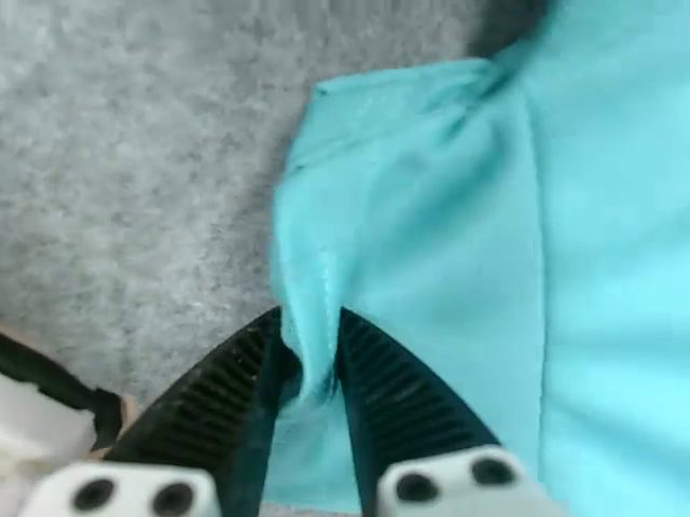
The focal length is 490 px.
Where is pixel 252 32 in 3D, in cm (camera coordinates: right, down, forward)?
(-1.6, -4.1, 9.1)

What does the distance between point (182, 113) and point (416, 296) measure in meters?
0.065

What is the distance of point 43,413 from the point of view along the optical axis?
0.401ft

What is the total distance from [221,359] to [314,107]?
0.056 meters

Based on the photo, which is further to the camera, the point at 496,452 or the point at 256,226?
the point at 256,226

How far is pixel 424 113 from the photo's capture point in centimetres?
9.8

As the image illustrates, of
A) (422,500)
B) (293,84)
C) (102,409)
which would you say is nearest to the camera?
(422,500)

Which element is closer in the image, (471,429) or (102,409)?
(471,429)

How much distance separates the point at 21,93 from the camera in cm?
9.5

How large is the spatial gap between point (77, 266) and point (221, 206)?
3.8 cm

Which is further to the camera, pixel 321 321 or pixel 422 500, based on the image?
pixel 321 321

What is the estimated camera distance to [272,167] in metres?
0.102

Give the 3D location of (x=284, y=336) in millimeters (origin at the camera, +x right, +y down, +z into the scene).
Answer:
(-13, 20, 115)

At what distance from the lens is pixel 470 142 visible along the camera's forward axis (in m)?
0.100

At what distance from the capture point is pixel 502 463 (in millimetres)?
78

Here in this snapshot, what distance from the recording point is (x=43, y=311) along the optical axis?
11.8cm

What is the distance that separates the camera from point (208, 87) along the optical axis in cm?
9.5

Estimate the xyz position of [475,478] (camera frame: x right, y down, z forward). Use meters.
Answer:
(0.022, 0.036, 0.077)

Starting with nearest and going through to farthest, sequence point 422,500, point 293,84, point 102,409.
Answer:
point 422,500 → point 293,84 → point 102,409

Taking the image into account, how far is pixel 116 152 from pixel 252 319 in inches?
1.88

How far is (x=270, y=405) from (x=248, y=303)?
26 mm

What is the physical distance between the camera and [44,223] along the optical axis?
108mm
